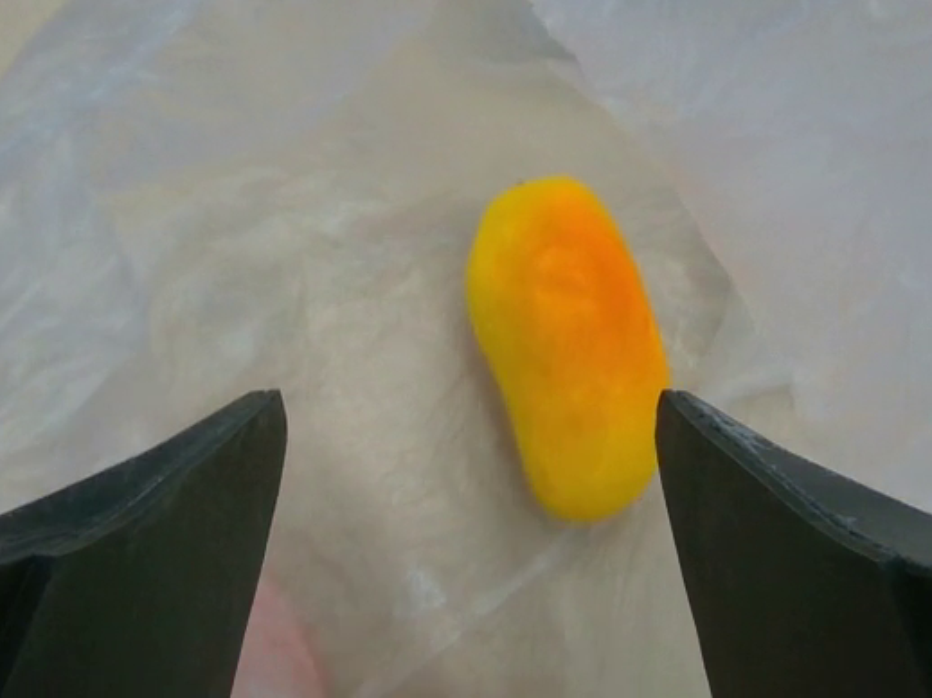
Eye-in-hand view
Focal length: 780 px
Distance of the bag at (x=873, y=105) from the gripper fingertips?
305 millimetres

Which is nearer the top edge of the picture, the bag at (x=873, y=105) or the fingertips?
the bag at (x=873, y=105)

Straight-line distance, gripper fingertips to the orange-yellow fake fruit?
102 millimetres

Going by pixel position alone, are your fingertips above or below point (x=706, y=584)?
above

